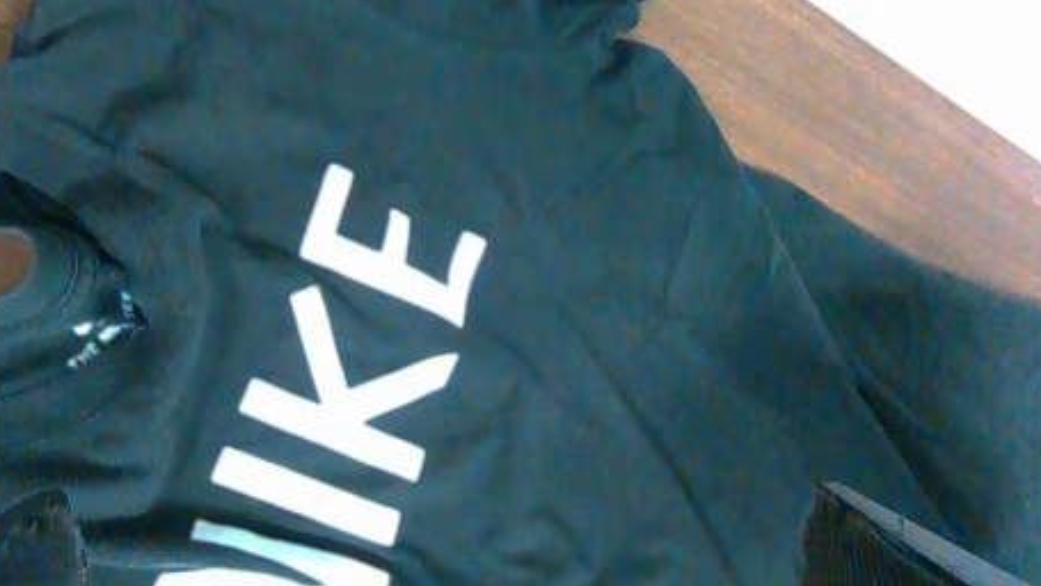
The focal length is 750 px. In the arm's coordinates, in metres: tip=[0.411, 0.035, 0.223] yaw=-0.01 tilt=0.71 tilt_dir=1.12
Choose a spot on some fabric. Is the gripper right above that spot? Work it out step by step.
Fabric: pixel (435, 360)
Where the gripper would land: (249, 438)
Offset right in the picture ≈ 0.083 m
Offset up in the picture ≈ 0.035 m
Picture right, in the arm's axes = (cos(yaw), sin(yaw)) = (cos(-0.01), sin(-0.01)) = (1.000, -0.010)
Picture up, in the arm's axes = (-sin(yaw), cos(yaw)) = (0.010, 1.000)
Move = offset right × picture right + offset up × picture up = 0.083 × (1.000, -0.010) + 0.035 × (0.010, 1.000) = (0.083, 0.034) m
Goal = tip + move = (0.411, 0.035) + (0.083, 0.034) = (0.494, 0.069) m
Distance to move = √(0.083² + 0.034²) = 0.090 m
Lined up (within 0.02 m)? 0.090 ≥ 0.02, so no
